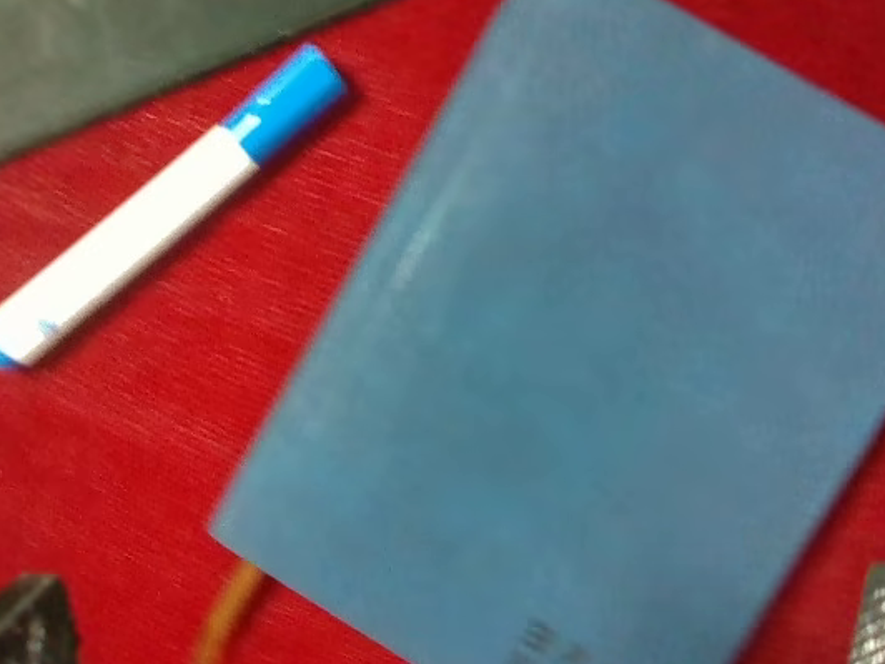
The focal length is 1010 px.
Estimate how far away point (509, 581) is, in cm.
31.3
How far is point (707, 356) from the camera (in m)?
0.305
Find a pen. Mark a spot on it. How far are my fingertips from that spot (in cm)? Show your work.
Where the fingertips would meet: at (445, 640), depth: about 12.0 cm
Pen: at (157, 213), depth: about 31.7 cm
Ahead = object depth - fingertip depth = 31.7 - 12.0 = 19.7 cm
Right of the fingertips: about -8.6 cm
Down from the fingertips: about -8.4 cm
Straight-line distance = sqrt(ahead^2 + right^2 + down^2) = sqrt(19.7^2 + (-8.6)^2 + (-8.4)^2) = 23.1 cm
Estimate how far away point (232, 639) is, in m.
0.339
